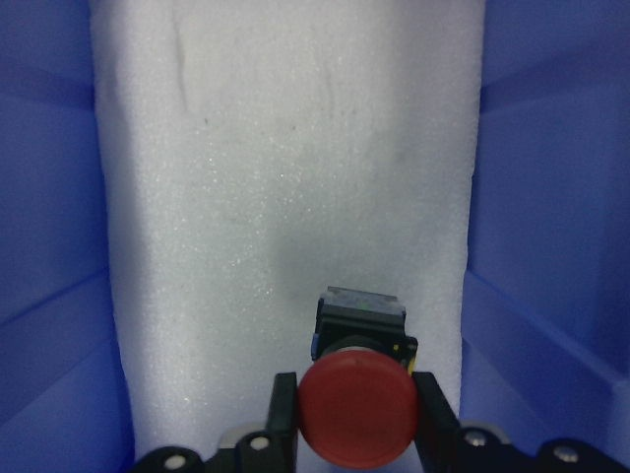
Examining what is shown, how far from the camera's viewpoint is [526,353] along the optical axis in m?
0.16

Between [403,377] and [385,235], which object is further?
[385,235]

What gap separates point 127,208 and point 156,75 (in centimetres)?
6.0

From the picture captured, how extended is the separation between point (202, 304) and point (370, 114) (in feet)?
0.38

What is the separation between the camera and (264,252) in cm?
21.2

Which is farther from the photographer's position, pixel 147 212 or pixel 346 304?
pixel 147 212

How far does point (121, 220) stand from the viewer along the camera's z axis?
0.21m

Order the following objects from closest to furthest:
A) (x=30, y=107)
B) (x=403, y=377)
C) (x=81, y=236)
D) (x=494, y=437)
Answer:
(x=494, y=437), (x=403, y=377), (x=30, y=107), (x=81, y=236)

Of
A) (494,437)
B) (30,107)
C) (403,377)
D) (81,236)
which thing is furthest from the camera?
(81,236)

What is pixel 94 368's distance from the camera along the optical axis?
20.0 centimetres

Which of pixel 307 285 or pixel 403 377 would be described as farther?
pixel 307 285

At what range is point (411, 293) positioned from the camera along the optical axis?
217mm

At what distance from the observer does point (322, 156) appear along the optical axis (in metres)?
0.21

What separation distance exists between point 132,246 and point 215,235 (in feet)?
0.13

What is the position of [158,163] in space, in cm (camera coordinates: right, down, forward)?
(-7.1, -3.4, 20.5)

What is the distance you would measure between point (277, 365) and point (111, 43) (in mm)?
163

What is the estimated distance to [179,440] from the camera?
8.88 inches

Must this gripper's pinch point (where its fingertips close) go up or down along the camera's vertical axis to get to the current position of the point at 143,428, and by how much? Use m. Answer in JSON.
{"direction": "down", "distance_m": 0.036}

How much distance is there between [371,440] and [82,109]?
0.17m

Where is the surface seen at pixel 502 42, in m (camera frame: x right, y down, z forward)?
(0.074, -0.078, 0.182)

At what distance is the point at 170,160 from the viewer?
0.20 m

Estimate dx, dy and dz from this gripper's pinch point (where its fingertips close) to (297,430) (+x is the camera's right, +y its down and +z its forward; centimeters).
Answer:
(-1.9, 0.4, -1.5)

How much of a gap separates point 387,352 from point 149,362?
0.12m

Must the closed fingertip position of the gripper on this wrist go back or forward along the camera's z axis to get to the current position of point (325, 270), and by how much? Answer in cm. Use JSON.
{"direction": "forward", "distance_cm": 5.4}

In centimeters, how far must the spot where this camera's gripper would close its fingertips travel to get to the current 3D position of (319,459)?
8.8

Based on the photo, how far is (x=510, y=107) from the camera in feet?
0.58

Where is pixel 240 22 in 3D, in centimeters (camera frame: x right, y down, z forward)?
(-3.3, -9.3, 19.7)
